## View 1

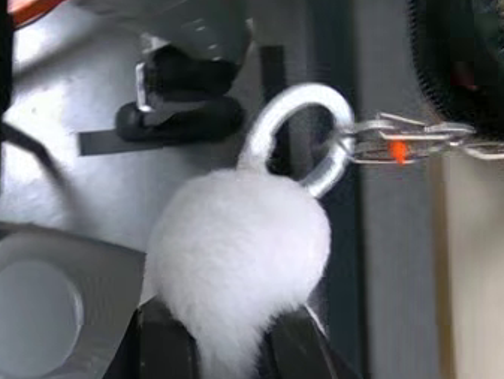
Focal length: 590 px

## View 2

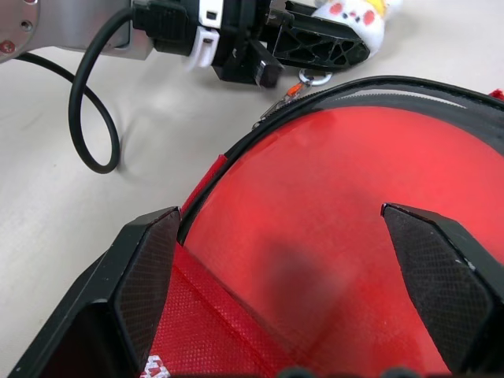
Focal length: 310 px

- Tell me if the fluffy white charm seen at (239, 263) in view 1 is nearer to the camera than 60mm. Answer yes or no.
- No
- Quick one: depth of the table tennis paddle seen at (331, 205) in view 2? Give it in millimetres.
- 153mm
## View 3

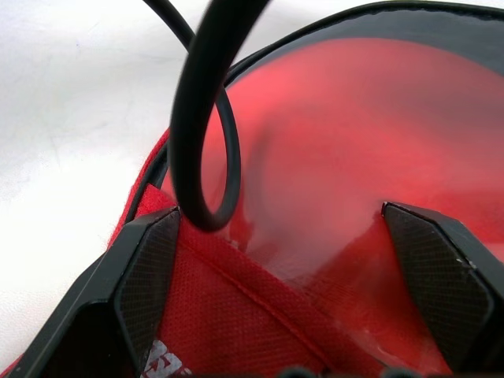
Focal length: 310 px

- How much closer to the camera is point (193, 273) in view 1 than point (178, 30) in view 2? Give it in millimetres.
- 86mm
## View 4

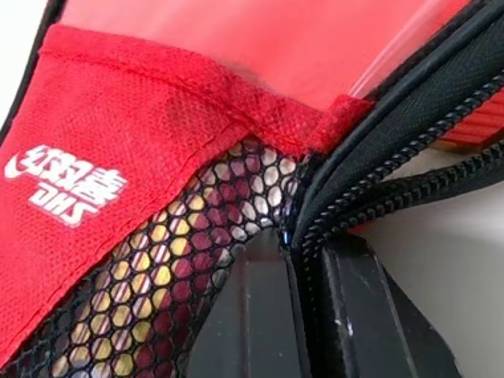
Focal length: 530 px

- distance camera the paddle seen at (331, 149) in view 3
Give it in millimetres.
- 114mm
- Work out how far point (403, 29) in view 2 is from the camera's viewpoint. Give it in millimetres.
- 237mm
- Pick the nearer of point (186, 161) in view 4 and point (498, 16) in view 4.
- Point (498, 16) in view 4
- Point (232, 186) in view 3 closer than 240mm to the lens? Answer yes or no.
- Yes
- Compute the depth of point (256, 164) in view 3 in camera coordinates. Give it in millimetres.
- 114mm
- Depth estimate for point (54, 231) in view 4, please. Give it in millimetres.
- 109mm
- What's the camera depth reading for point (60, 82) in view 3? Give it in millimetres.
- 183mm
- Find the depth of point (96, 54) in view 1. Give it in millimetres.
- 901mm
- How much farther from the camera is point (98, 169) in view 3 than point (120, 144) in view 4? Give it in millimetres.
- 35mm
